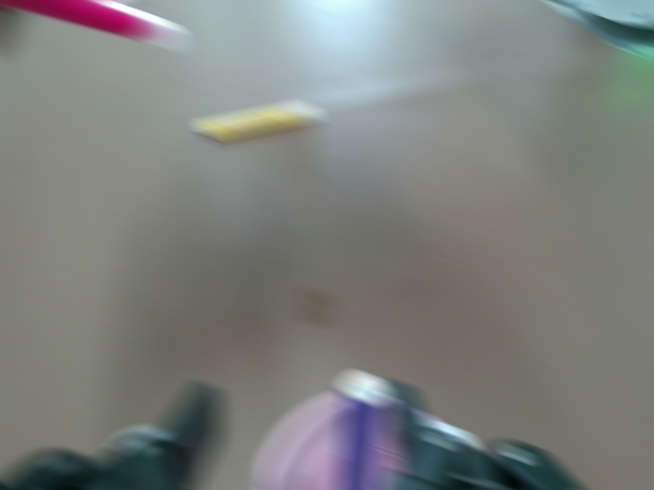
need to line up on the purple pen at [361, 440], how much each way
right 0.023 m, then down 0.017 m
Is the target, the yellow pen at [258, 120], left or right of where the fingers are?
left
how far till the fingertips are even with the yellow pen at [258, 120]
0.323 m
